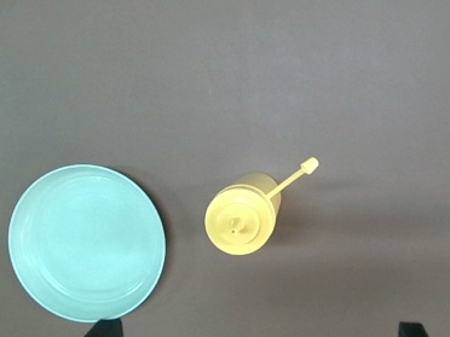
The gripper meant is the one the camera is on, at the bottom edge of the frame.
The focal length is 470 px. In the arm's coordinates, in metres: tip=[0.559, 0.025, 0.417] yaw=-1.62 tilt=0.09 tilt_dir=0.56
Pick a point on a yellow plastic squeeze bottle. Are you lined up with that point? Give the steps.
Yellow plastic squeeze bottle: pixel (240, 221)
Where the gripper would land: (301, 197)
Error right in the image ≈ -0.049 m
Error up in the image ≈ 0.000 m
Image right, in the arm's axes = (cos(yaw), sin(yaw)) = (cos(-1.62), sin(-1.62)) = (-0.049, -0.999)
Image up, in the arm's axes = (-sin(yaw), cos(yaw)) = (0.999, -0.049)
Move = error right × image right + error up × image up = -0.049 × (-0.049, -0.999) + 0.000 × (0.999, -0.049) = (0.002, 0.049) m
New position = tip + move = (0.559, 0.025) + (0.002, 0.049) = (0.561, 0.074) m
Distance to move = √(0.002² + 0.049²) = 0.049 m
Lined up (within 0.02 m)? 0.049 ≥ 0.02, so no
